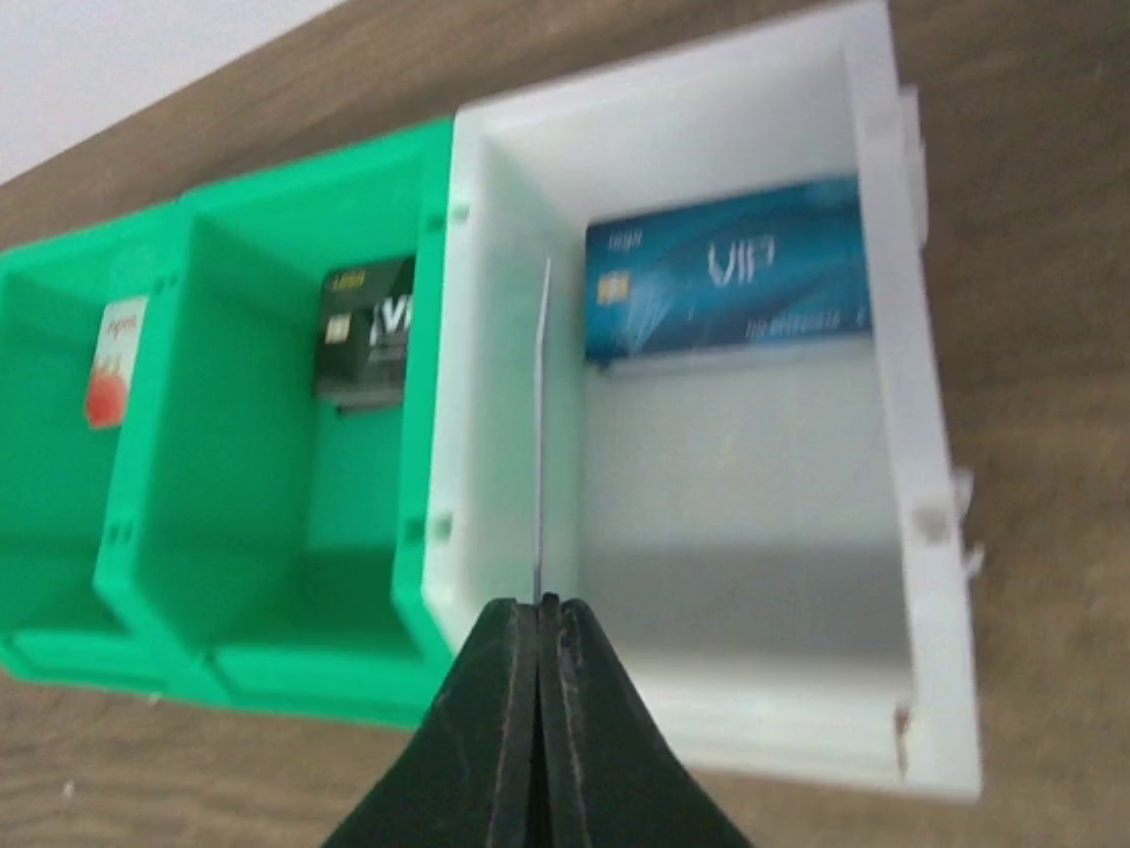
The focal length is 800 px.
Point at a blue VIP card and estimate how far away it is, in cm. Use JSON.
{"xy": [765, 267], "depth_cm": 24.7}
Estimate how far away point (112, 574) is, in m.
0.254
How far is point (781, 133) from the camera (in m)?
0.228
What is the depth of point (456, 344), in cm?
21.7
